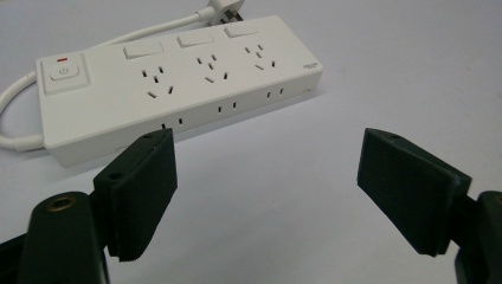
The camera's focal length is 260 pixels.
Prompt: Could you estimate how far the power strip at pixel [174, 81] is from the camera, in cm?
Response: about 19.3 cm

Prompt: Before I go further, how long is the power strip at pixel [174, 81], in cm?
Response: about 20.7 cm

